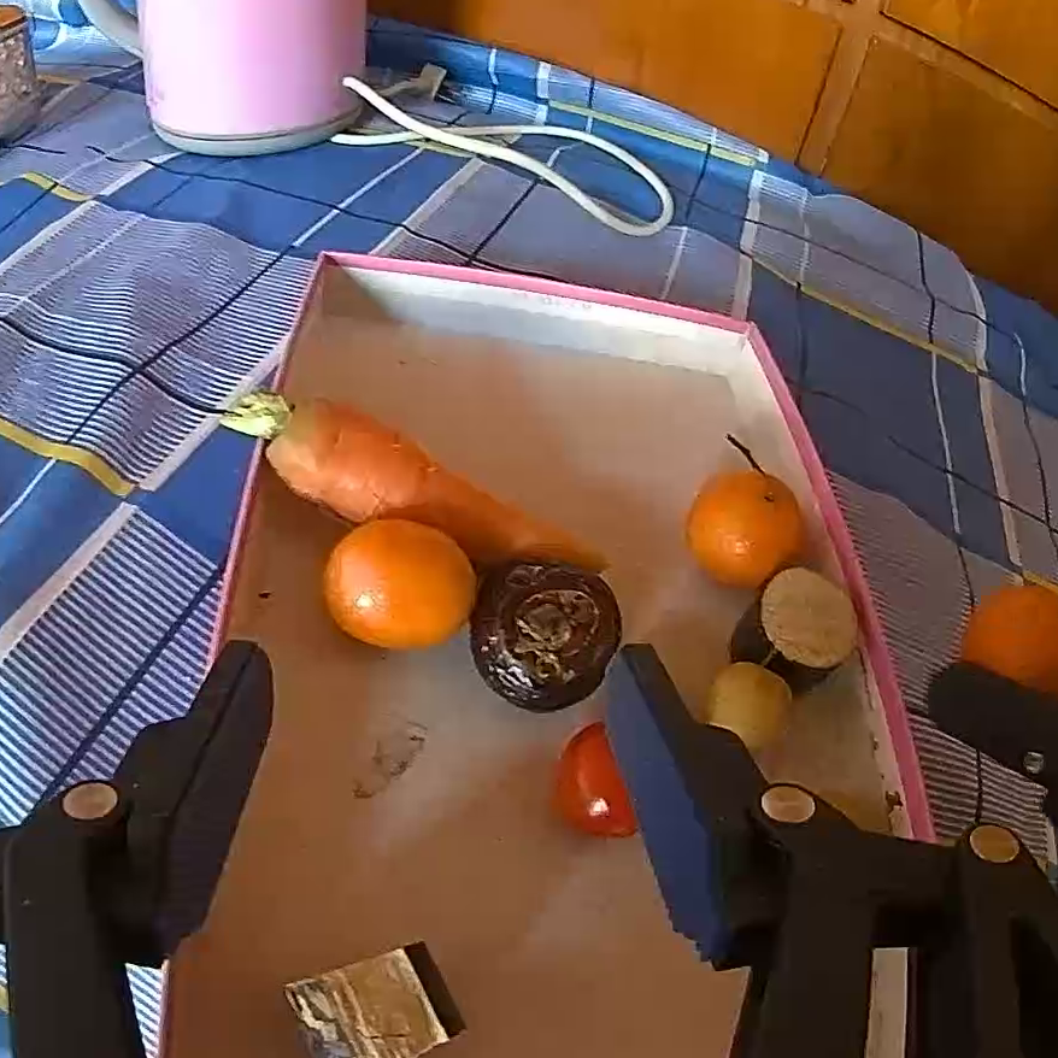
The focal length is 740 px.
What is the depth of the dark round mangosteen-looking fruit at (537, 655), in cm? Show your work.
Actual size: about 4.2 cm
Opposite edges: (522, 709), (564, 562)
Size in pixels = sqrt((564 - 522)^2 + (709 - 562)^2) = 153 px
Depth = focal length * actual size / size in pixels = 740 * 4.2 / 153 = 20.3 cm
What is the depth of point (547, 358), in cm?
30.2
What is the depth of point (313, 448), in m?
0.200
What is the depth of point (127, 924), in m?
0.061
